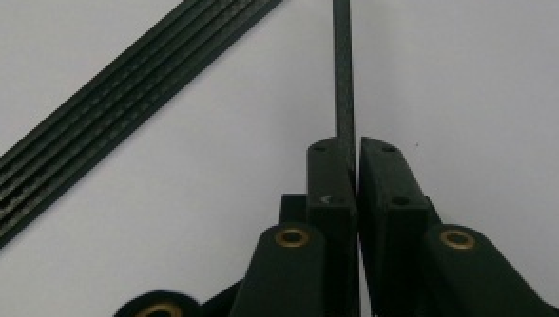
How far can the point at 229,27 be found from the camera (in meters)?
0.171

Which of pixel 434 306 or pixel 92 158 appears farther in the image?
pixel 92 158

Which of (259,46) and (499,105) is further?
(259,46)

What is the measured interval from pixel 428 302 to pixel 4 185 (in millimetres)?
146

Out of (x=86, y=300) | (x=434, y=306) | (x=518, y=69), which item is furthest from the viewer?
(x=518, y=69)

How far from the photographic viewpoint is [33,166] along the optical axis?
15.4cm

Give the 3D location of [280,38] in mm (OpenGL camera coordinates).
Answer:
(1, 50, -172)

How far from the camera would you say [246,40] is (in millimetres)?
173

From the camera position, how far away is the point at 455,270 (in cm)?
6.1

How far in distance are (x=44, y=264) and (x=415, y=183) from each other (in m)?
0.124

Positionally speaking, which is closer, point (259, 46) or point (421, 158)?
point (421, 158)

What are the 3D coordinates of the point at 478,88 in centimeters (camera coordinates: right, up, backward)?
(7.7, 2.7, -15.4)

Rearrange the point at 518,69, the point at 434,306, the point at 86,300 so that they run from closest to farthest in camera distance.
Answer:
the point at 434,306, the point at 86,300, the point at 518,69

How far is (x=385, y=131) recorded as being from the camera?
150 mm

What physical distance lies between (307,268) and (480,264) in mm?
26

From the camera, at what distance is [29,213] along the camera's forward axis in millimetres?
146

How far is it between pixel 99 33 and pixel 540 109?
18.3 cm

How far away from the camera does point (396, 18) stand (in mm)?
172

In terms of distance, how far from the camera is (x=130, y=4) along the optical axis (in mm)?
188

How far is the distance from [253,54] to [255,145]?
0.138ft

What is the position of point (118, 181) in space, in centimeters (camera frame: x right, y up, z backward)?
(-5.7, -0.8, -15.2)

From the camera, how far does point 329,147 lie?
100 mm

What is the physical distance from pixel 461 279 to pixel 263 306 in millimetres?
28
